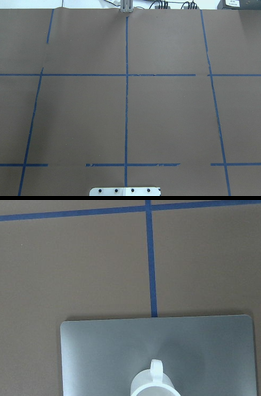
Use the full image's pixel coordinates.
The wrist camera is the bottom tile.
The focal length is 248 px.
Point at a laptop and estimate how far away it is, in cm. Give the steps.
Pixel: (95, 355)
Endpoints: (61, 362), (255, 355)
Span in the image = √((255 - 61)² + (362 - 355)²) = 194 px
Physical span ≈ 30.4 cm
Distance from the camera = focal length · physical span / span in the image = 248 · 30.4 / 194 = 38.9 cm
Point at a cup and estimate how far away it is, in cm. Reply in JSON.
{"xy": [155, 385], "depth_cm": 33.0}
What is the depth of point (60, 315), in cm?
41.9
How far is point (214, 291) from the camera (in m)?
0.398
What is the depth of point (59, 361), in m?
0.417
